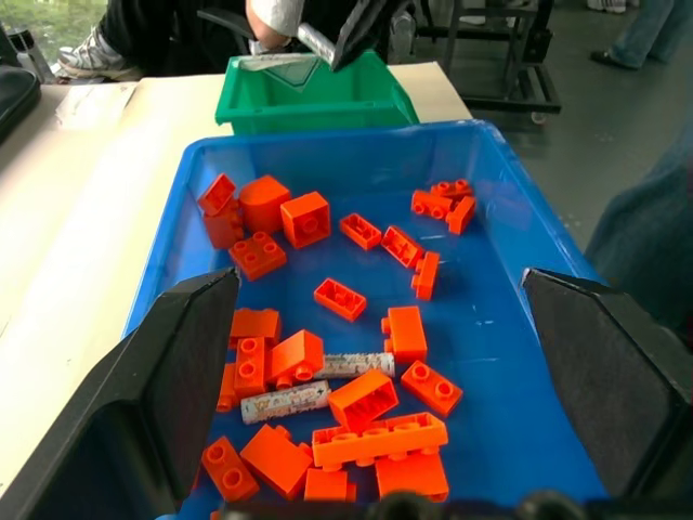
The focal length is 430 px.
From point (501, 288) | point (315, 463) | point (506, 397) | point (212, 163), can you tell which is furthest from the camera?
point (212, 163)

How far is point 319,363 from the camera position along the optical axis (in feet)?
0.698

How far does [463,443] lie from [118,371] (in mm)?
182

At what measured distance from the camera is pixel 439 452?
0.200 metres

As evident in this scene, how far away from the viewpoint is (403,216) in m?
0.320

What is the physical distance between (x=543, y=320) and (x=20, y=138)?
0.517 m

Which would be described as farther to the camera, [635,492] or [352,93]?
[352,93]

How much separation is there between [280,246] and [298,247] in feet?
0.042

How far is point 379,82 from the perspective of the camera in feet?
1.336

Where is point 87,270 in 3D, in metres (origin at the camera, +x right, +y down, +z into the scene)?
(-0.176, 0.006, 0.290)

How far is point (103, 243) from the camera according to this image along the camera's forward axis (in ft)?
1.010

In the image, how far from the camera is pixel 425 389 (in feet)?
0.692

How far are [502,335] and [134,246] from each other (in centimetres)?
25.4

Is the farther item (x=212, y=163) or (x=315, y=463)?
(x=212, y=163)

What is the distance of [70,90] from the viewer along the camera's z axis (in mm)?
508

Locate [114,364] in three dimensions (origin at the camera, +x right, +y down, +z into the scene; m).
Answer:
(-0.034, 0.015, 0.062)

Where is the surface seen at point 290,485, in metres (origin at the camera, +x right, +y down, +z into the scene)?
(-0.023, 0.095, 0.179)

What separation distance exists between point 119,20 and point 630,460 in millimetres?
1256

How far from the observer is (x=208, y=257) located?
0.290 metres

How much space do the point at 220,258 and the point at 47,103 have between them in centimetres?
36.0

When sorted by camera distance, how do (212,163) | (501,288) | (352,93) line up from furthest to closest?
(352,93)
(212,163)
(501,288)

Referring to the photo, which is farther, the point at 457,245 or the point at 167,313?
the point at 457,245

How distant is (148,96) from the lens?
1.627ft
